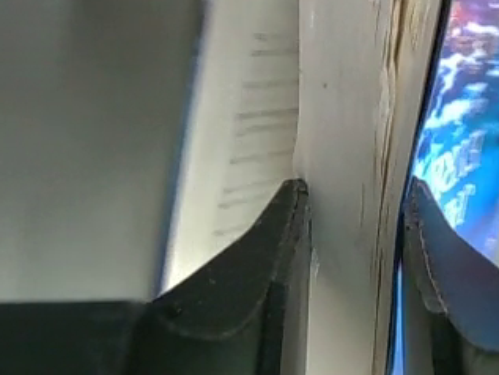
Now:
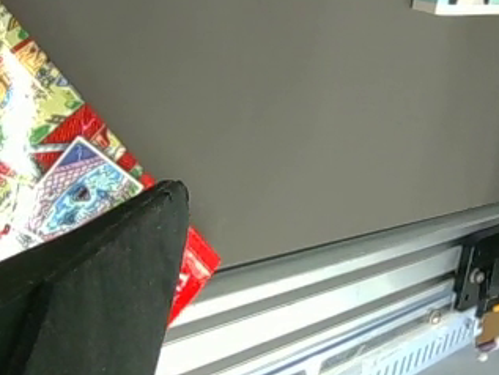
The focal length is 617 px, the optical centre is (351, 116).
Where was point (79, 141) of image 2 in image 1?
out of view
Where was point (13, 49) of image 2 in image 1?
out of view
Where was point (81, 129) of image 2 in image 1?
out of view
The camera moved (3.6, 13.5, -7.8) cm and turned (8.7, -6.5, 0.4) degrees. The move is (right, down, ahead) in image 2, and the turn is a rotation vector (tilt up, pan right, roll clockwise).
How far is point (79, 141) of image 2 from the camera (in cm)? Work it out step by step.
Same point in image 1: out of view, so can't triangulate
Depth by eye: about 22.3 cm
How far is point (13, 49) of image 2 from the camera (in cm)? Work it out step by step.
Same point in image 1: out of view, so can't triangulate
Depth by eye: about 19.7 cm
